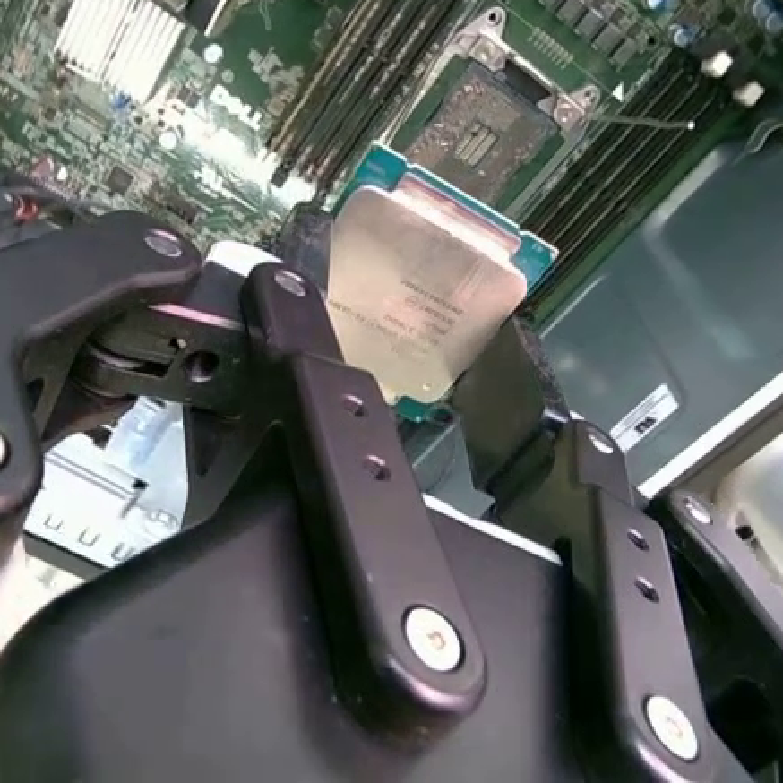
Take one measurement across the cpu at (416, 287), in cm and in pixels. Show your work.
True size ≈ 4.1 cm
Edges: (330, 231), (491, 336)
Size in pixels = √((491 - 330)² + (336 - 231)²) = 192 px
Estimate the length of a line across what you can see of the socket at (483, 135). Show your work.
True size ≈ 6.4 cm
Edges: (425, 98), (538, 171)
Size in pixels = √((538 - 425)² + (171 - 98)²) = 135 px
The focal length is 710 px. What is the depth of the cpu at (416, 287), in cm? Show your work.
Depth = focal length · true size / size in pixels = 710 · 4.1 / 192 = 15.2 cm
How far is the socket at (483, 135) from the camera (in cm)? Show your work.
Depth = focal length · true size / size in pixels = 710 · 6.4 / 135 = 33.7 cm
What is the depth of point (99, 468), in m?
0.343
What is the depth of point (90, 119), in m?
0.333
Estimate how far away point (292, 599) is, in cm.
6.6
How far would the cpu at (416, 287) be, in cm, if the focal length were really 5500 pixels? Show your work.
Depth = focal length · true size / size in pixels = 5500 · 4.1 / 192 = 117.4 cm
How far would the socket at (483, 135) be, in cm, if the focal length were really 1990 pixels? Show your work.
Depth = focal length · true size / size in pixels = 1990 · 6.4 / 135 = 94.3 cm
